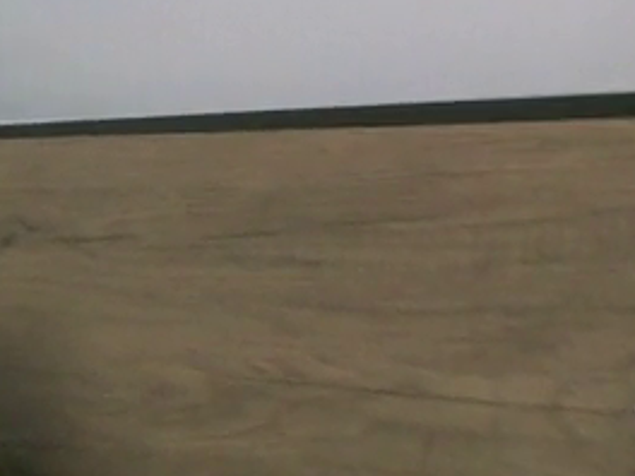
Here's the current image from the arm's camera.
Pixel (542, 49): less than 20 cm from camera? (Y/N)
N.
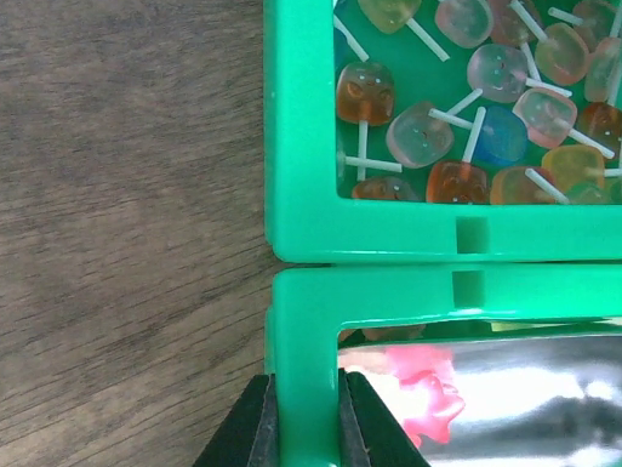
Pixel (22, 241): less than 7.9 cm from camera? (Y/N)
N.
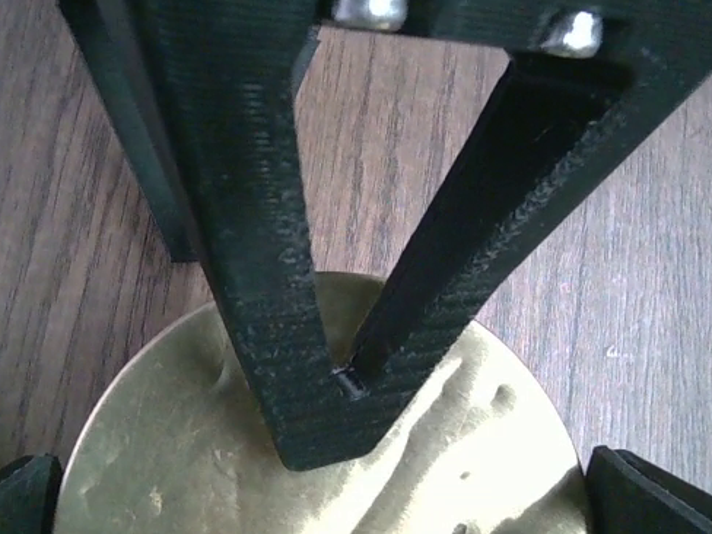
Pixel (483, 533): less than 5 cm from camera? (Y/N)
N.
